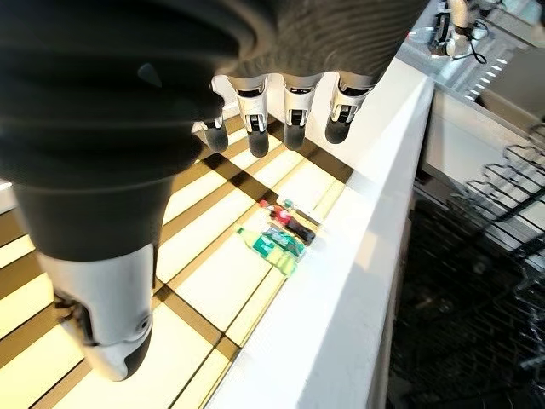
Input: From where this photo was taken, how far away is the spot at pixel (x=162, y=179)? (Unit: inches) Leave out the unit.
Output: 2.5
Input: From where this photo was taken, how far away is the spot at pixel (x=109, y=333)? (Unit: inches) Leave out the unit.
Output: 2.9
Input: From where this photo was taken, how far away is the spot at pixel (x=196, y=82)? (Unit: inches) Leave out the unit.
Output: 2.4
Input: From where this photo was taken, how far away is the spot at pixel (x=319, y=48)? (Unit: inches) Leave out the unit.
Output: 3.0
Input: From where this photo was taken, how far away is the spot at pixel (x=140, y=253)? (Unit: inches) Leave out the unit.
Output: 2.8
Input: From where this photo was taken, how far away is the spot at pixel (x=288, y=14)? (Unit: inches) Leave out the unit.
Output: 2.6
